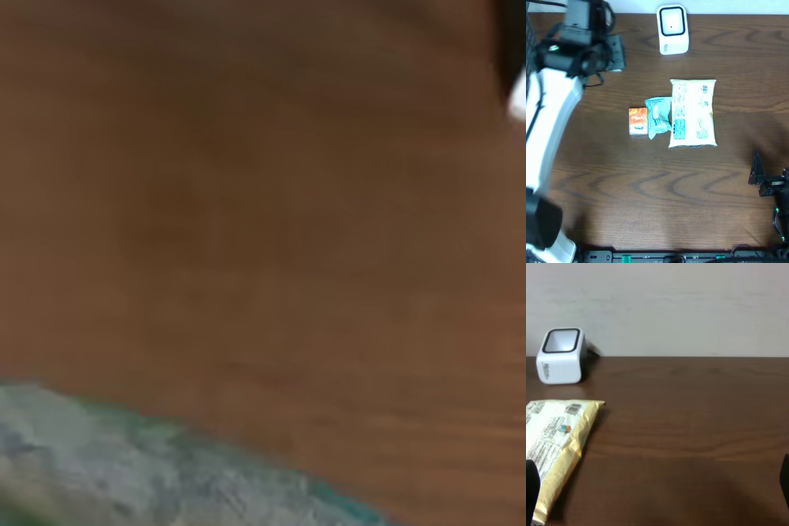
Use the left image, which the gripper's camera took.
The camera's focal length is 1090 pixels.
Where along the depth axis is pixel <304, 231>, counting from the camera?
1: 7.0 inches 2: 3.6 inches 3: 13.8 inches
Answer: 3
how far is pixel <401, 88> from pixel <231, 97> in real life
1: 1.4 inches 2: 2.3 inches
Answer: 2
dist pixel <101, 221> to pixel <304, 231>?
1: 2.5 inches 2: 1.2 inches
Answer: 1
In this photo, does pixel <101, 221> lie less than 28 inches from the point the shot was taken from?
1: Yes 2: No
Answer: 1
So how far away from us is pixel <264, 97> in this picture?
1: 35.6 inches 2: 22.5 inches 3: 14.2 inches
Answer: 3
Quick one: depth of pixel <241, 134>?
1: 14.0 inches 2: 9.0 inches
Answer: 1
How far off is pixel <424, 420> from pixel <264, 97>?
1: 4.6 inches 2: 8.8 inches 3: 2.4 inches 4: 1.3 inches
Answer: 1
